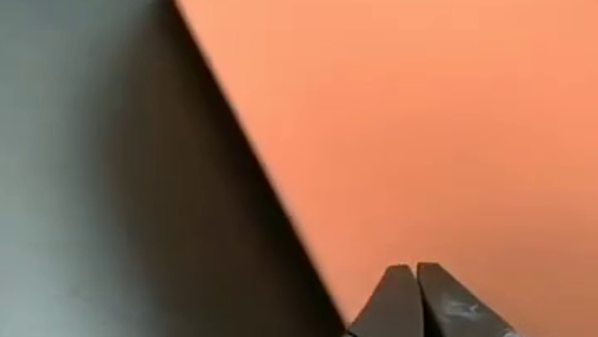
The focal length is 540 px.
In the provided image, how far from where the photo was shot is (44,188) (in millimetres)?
145

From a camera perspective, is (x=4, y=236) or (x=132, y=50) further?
(x=132, y=50)

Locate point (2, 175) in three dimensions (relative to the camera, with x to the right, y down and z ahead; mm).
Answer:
(-73, 2, 142)

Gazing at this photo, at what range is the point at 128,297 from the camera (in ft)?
0.45

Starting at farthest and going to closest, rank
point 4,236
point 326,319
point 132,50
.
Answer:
point 132,50 → point 326,319 → point 4,236

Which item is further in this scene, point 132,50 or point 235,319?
point 132,50

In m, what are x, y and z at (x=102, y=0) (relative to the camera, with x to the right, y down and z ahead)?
(-0.070, -0.060, 0.206)

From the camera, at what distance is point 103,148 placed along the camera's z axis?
163mm

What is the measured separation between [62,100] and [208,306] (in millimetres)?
75

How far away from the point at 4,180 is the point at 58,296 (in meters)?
0.03

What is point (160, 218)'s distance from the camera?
0.16 meters

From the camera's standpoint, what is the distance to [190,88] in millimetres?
199

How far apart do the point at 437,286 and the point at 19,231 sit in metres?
0.10

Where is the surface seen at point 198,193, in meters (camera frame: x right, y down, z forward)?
(-0.030, 0.008, 0.170)

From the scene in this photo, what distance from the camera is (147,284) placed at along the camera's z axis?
0.14m

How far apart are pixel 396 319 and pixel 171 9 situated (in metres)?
0.18

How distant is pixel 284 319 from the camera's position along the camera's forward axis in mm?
155

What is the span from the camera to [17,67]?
0.17 meters

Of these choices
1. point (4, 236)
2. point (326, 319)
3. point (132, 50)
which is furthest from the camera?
point (132, 50)

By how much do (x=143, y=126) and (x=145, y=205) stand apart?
1.21 inches

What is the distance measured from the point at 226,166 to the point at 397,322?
0.12 m

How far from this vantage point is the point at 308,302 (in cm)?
16.3
